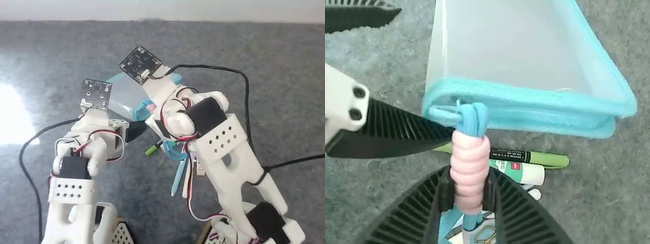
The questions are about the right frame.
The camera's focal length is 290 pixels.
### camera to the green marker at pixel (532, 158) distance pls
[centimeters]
Depth: 28.7 cm.

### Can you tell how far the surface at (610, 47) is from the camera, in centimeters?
Estimated at 32.2 cm.

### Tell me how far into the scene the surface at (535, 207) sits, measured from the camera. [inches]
4.1 in.

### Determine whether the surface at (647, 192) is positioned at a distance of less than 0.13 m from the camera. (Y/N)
N

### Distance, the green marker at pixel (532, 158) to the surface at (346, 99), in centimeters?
Approximately 21.0 cm.

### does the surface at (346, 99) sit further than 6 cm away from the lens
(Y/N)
Y

